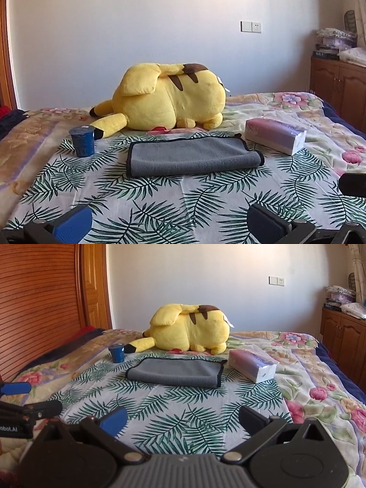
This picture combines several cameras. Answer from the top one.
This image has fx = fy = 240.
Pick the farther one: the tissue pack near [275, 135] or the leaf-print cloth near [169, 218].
The tissue pack, I'd say.
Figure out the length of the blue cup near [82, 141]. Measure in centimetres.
Around 8.0 cm long.
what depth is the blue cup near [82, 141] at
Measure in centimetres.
Maybe 56.2 cm.
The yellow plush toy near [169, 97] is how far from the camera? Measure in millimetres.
It's roughly 776 mm from the lens.
